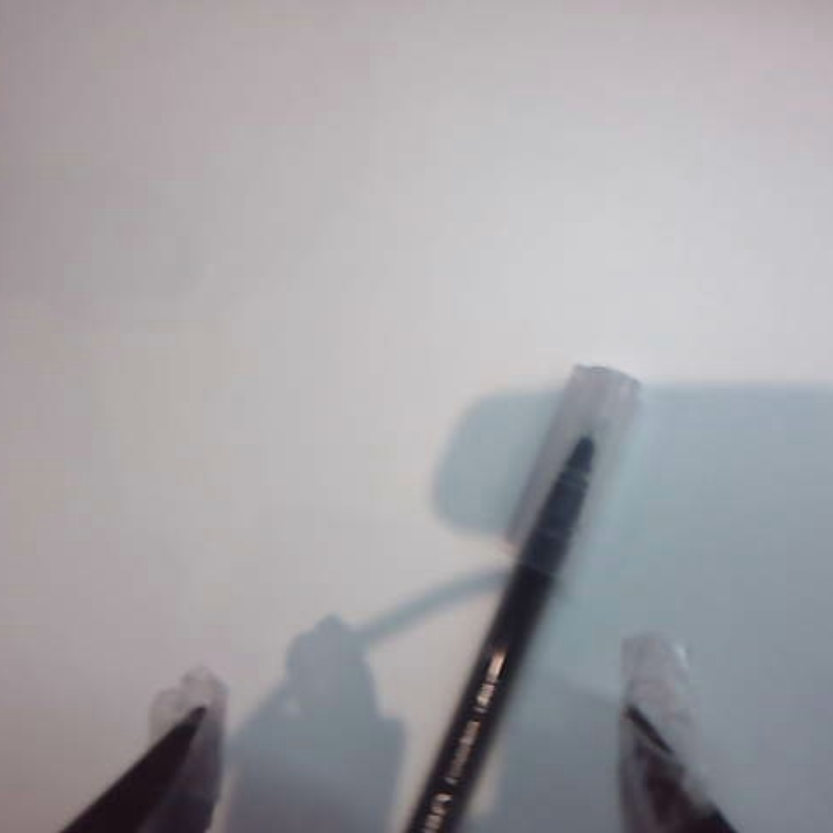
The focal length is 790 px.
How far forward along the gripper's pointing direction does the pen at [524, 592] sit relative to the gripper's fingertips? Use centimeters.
3.8 cm
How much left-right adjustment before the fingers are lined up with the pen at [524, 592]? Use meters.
0.014 m to the right
